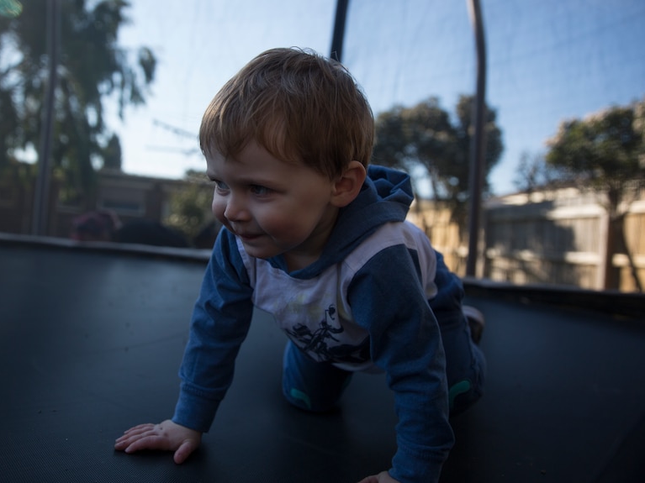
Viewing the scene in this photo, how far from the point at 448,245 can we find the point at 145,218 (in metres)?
1.94

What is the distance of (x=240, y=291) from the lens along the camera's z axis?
28.1 inches

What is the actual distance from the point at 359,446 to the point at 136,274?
60.1 inches

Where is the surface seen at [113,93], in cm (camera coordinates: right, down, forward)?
(-128, -91, 334)

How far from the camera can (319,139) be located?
56 cm

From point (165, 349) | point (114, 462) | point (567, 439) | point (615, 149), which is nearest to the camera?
point (114, 462)

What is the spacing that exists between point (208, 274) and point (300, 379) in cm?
21

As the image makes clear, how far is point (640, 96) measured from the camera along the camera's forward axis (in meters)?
2.36

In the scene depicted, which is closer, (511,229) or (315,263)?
(315,263)

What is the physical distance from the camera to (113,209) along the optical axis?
11.0 ft

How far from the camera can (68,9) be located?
349 cm

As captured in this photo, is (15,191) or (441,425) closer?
(441,425)

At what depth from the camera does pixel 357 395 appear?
2.97 feet

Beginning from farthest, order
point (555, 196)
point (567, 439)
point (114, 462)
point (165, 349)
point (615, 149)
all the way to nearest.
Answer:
1. point (555, 196)
2. point (615, 149)
3. point (165, 349)
4. point (567, 439)
5. point (114, 462)

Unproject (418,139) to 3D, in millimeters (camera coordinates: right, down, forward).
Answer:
(606, -649, 3424)

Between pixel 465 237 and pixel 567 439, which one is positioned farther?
pixel 465 237

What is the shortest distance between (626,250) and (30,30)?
12.3ft

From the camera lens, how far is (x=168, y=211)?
3660mm

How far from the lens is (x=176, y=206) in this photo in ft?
12.0

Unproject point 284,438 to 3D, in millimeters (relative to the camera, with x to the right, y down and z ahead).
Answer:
(-47, 247, 681)

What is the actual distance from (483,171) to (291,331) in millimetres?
2283

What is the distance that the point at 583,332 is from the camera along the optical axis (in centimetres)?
149

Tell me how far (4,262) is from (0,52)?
241cm
